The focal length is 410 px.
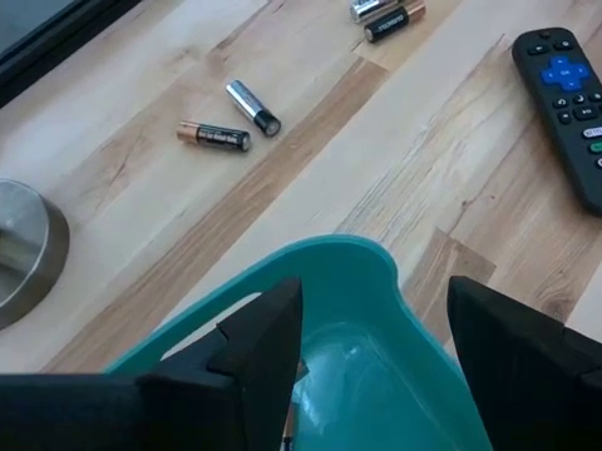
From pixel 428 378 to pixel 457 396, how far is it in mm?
17

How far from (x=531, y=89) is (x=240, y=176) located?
0.20 m

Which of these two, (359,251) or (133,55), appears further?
(133,55)

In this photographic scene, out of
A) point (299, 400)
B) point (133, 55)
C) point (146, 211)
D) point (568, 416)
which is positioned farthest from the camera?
point (133, 55)

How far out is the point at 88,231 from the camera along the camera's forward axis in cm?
27.0

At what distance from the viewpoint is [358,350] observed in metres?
0.21

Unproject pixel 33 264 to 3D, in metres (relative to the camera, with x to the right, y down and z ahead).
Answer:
(-0.154, 0.023, 0.246)

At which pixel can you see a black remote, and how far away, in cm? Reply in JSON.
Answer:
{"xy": [583, 119], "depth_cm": 22.6}

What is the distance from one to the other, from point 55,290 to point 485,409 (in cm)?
25.5

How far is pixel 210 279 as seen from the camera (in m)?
0.24

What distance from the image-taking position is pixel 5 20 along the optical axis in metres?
0.36

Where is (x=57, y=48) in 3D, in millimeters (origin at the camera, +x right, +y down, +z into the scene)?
(-192, -140, 337)

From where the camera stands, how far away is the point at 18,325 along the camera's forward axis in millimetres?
248

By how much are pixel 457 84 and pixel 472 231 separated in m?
0.11

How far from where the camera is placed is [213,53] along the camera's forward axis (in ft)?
1.06

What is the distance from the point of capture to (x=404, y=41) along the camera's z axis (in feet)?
0.98

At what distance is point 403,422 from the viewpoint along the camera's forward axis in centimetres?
19.3

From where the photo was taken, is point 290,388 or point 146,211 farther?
point 146,211
